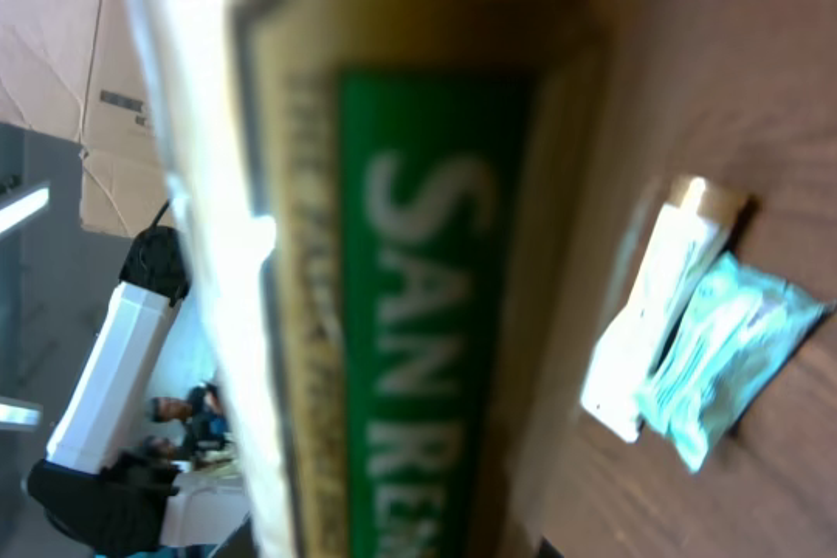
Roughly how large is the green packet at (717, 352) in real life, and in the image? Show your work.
Actual size ≈ 12.5 cm
Opposite edges: (654, 428), (779, 280)
Apparent size = √((779 - 654)² + (428 - 280)²) = 194 px
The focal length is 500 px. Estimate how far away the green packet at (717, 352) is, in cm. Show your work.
Depth = focal length · actual size / apparent size = 500 · 12.5 / 194 = 32.2 cm
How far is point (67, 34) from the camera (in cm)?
93.8
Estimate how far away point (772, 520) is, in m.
0.29
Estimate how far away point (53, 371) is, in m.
4.48
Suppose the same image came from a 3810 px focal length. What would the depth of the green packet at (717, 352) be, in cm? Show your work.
Depth = focal length · actual size / apparent size = 3810 · 12.5 / 194 = 245.5 cm
